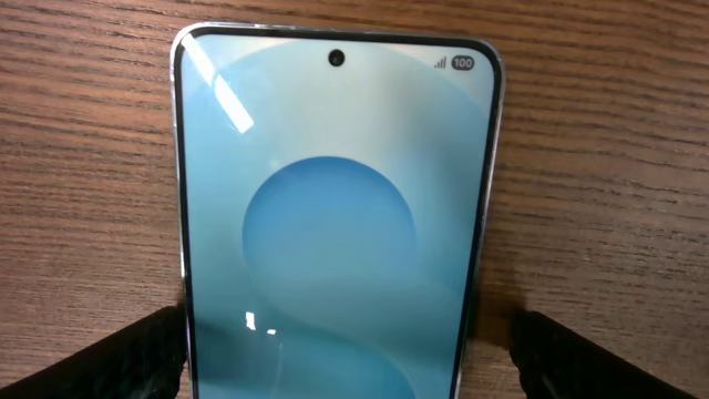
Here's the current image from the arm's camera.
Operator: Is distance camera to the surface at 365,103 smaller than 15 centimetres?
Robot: yes
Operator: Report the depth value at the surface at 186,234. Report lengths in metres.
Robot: around 0.087 metres
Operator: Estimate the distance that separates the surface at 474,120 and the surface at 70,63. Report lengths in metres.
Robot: around 0.094 metres
